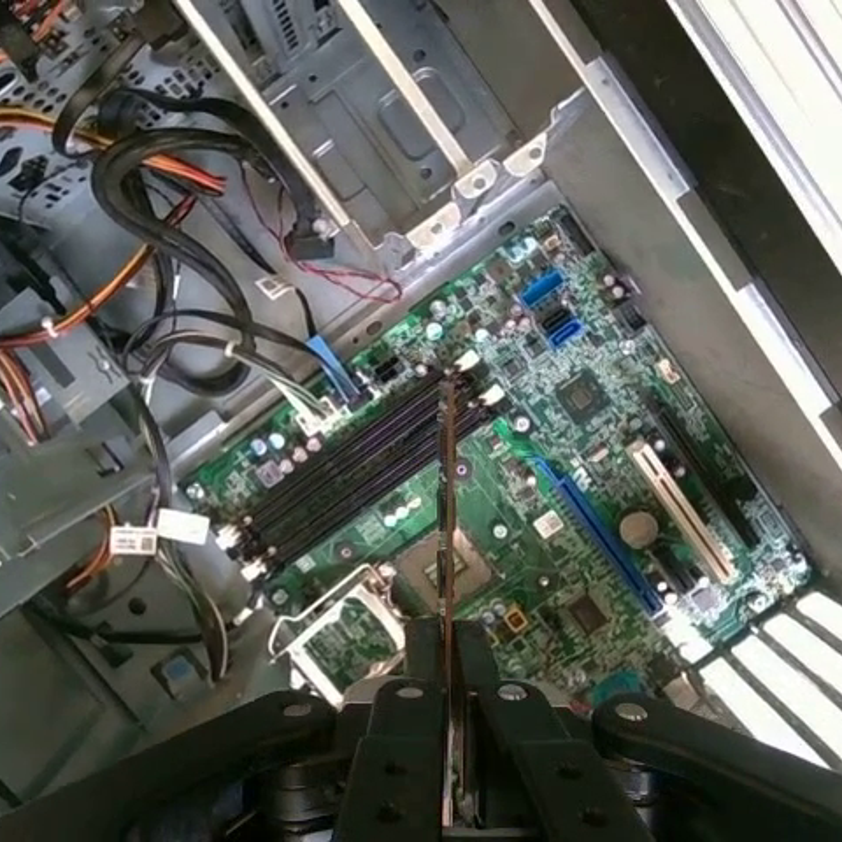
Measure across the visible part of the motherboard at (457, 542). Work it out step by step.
Physical size ≈ 24.8 cm
Edges: (285, 654), (695, 389)
Size in pixels = √((695 − 285)² + (654 − 389)²) = 488 px
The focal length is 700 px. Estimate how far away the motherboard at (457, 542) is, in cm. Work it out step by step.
Depth = focal length × physical size / size in pixels = 700 × 24.8 / 488 = 35.6 cm
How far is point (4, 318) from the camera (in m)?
0.307
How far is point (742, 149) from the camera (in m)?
0.186
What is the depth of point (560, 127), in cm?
21.2
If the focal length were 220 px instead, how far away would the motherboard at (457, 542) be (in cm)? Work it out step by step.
Depth = focal length × physical size / size in pixels = 220 × 24.8 / 488 = 11.2 cm
